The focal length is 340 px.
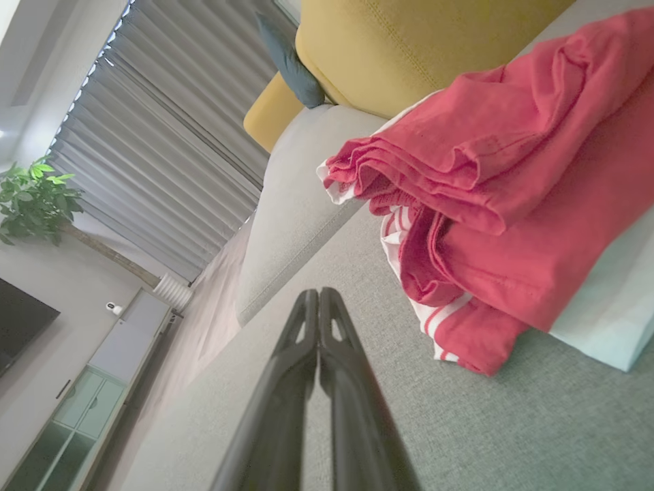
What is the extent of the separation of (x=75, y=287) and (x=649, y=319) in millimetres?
3701

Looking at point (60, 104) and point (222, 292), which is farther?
point (60, 104)

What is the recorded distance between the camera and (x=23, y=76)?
2.887m

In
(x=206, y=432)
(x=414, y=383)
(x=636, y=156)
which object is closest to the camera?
(x=636, y=156)

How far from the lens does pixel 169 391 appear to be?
1.990m

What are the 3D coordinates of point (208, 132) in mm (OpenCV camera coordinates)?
(-1236, -1173, 3568)

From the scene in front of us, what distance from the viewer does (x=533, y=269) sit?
0.153 m

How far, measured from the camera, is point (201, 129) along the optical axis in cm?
355.1

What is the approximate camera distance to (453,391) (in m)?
0.175

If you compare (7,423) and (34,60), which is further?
(34,60)

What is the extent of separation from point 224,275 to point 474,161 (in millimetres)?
2938

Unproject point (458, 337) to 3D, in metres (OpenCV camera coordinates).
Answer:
(0.068, 0.048, 0.173)

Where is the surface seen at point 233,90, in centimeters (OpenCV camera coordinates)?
(-93.6, -154.1, 344.2)

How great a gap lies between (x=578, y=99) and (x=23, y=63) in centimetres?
408.1

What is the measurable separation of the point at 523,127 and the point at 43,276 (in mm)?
3654

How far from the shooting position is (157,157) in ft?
11.837

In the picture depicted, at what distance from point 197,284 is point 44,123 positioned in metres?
2.242

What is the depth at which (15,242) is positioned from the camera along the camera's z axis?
280.4 cm

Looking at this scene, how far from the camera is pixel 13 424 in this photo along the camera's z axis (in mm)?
1869

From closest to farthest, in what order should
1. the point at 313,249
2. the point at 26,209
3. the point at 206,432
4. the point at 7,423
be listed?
the point at 206,432
the point at 313,249
the point at 7,423
the point at 26,209

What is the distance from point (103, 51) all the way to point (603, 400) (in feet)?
13.996

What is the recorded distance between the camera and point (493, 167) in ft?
0.492

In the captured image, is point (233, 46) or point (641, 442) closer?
point (641, 442)
